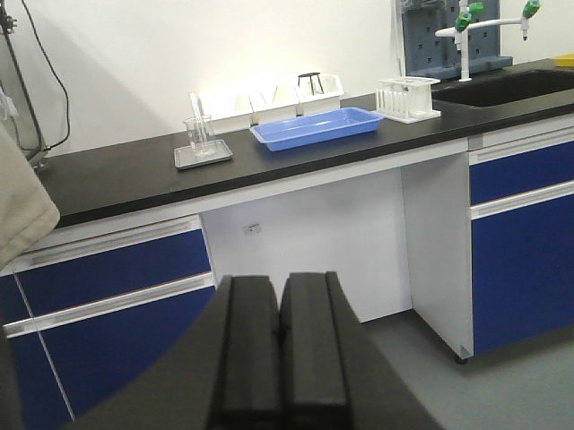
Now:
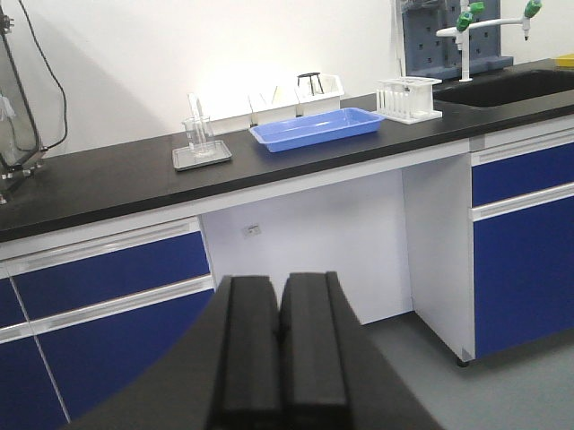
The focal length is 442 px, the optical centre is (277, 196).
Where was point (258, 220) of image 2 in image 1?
[259, 219]
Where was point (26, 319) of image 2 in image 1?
[30, 315]
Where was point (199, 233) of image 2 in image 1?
[200, 231]
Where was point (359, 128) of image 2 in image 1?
[358, 127]
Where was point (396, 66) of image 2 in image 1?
[396, 66]
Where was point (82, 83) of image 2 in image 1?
[85, 83]
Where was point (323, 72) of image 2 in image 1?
[323, 72]
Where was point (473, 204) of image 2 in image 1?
[471, 203]
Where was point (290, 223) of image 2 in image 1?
[290, 222]
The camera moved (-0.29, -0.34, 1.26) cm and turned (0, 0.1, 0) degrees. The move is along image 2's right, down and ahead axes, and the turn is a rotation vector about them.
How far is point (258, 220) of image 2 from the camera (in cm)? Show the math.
Same point in image 1: (259, 219)
Lens distortion: small
Without the rotation = (259, 219) rotated by (0, -0.1, 0) degrees = (258, 219)
Parallax in y = 219 − 220 = -1 px, too small to triangulate
Depth by eye ≈ 139.1 cm
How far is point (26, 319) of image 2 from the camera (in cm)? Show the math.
Same point in image 1: (30, 315)
Lens distortion: small
Without the rotation = (30, 315) rotated by (0, -0.1, 0) degrees = (29, 315)
Parallax in y = 315 − 319 = -4 px, too small to triangulate
Depth by eye ≈ 95.3 cm
